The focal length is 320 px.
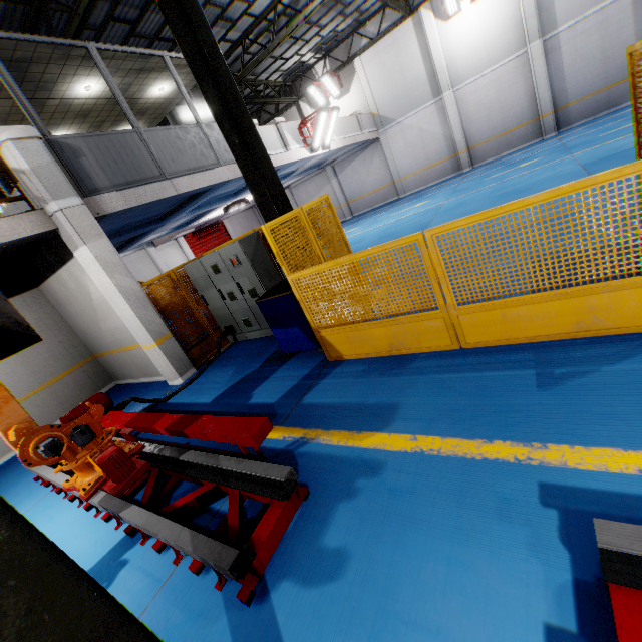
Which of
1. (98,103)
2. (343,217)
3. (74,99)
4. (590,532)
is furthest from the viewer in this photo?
(343,217)

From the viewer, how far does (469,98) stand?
16734 mm

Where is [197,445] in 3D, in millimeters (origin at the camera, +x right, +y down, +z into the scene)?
(-1743, 1757, 4516)

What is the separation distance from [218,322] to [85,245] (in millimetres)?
3100

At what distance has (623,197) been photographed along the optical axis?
2.54 metres

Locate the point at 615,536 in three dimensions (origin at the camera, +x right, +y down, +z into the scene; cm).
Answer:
(135, 98, 147)

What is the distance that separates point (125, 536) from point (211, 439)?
1.42 metres

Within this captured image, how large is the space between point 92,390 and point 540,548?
34.9 feet

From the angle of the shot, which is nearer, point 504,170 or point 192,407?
point 192,407

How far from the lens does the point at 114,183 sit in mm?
7004

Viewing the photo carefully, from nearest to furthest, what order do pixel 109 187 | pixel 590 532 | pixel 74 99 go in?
pixel 590 532 < pixel 109 187 < pixel 74 99

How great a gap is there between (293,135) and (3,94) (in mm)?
8361

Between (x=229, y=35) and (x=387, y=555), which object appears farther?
(x=229, y=35)

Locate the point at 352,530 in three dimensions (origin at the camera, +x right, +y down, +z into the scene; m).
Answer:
(0.24, 1.60, 2.45)

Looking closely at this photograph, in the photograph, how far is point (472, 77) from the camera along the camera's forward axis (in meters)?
16.3

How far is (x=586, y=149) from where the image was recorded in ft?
33.4

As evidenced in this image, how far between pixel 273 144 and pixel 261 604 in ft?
41.6

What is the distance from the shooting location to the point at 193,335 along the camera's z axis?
766 cm

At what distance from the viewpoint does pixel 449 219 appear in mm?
9883

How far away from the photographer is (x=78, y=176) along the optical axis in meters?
6.48

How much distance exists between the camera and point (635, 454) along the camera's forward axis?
2.07 m

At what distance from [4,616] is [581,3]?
73.1 ft
